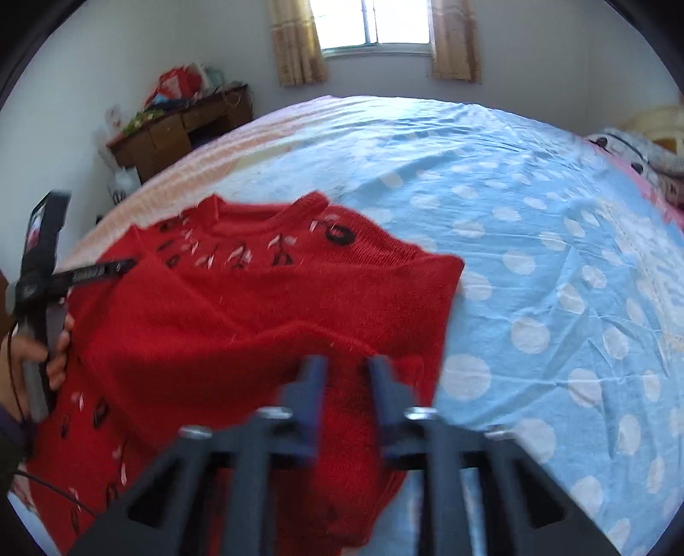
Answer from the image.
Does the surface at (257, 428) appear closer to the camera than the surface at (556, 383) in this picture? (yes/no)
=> Yes
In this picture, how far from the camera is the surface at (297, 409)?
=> 7.8 centimetres
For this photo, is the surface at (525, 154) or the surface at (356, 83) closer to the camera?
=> The surface at (525, 154)
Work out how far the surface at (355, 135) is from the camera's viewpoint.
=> 42.5 centimetres
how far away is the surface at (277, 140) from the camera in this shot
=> 47.1 centimetres
